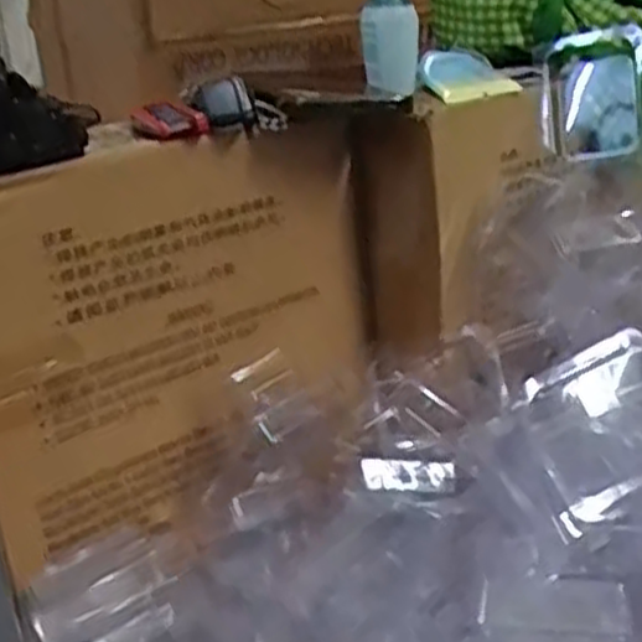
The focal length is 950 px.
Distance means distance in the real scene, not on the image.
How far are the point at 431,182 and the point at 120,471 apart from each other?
10.46 inches

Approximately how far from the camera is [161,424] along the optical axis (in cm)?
60.9

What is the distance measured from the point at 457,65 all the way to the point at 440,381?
237 mm

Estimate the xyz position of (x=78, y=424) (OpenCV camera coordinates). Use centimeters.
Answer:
(-14.3, 6.1, 57.3)

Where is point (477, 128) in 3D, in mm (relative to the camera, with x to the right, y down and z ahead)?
(104, -128, 623)

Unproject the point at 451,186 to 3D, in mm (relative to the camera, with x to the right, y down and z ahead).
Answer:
(85, -88, 614)

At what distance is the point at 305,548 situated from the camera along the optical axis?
604mm

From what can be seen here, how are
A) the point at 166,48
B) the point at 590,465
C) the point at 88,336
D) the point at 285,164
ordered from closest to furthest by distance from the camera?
the point at 590,465 < the point at 88,336 < the point at 285,164 < the point at 166,48

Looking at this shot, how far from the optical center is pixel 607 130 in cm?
67.3

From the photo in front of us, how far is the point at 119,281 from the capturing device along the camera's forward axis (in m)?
0.569

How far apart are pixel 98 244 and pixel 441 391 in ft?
0.800

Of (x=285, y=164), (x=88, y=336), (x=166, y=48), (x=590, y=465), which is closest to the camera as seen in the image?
(x=590, y=465)

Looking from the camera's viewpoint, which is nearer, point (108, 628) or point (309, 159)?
point (108, 628)

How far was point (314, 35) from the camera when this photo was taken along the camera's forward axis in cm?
82.2

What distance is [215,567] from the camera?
598 millimetres

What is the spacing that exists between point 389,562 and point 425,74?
13.54 inches

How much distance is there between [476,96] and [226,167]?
6.95 inches

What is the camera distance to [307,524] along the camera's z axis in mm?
608

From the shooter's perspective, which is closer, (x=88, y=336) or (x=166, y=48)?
(x=88, y=336)

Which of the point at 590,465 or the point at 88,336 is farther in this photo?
the point at 88,336

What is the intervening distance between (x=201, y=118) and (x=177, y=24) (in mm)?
326

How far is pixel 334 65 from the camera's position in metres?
0.863

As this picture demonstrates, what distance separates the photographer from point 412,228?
0.641 metres
